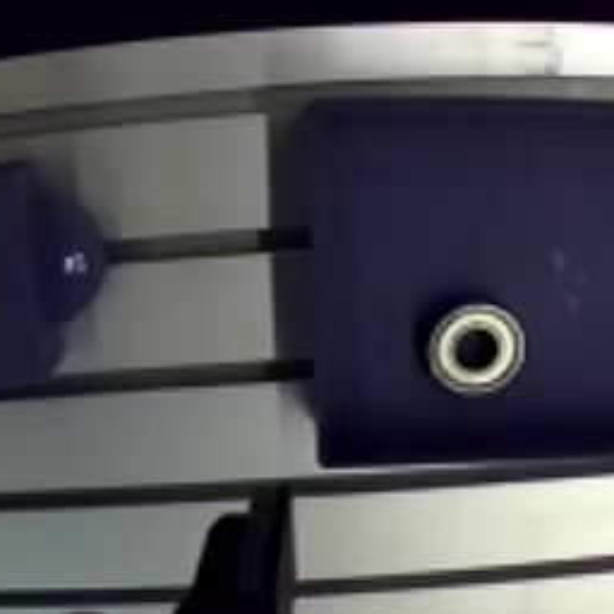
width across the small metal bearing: 3.5 cm
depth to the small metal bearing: 33.0 cm
